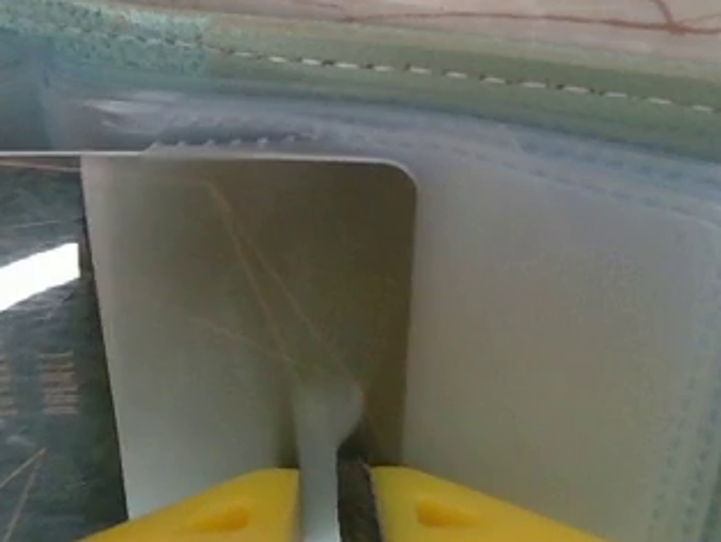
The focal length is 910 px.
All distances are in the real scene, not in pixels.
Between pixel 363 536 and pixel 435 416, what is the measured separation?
0.013 meters

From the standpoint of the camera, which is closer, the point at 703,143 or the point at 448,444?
the point at 703,143

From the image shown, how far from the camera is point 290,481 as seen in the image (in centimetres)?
8.7

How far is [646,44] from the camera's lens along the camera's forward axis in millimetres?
66

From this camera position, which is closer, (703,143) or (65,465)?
(703,143)

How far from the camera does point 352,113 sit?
77 mm

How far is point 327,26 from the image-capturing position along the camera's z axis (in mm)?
74

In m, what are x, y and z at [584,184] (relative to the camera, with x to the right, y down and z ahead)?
(0.018, -0.007, 0.074)

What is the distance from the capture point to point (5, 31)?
0.084 meters

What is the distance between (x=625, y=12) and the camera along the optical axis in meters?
0.065

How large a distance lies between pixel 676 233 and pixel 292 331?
0.115 ft

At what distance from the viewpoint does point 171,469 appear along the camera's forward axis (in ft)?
0.314

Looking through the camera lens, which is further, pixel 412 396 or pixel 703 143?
pixel 412 396

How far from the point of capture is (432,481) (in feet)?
0.284

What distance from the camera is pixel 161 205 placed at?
0.079 meters

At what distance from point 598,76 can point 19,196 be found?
0.050 meters

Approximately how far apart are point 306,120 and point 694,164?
3.2 cm

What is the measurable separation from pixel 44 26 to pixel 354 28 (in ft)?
0.103

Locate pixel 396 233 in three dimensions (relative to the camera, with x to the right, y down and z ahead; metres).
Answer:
(0.003, -0.003, 0.079)

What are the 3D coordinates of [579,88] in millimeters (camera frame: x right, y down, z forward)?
(17, -14, 70)
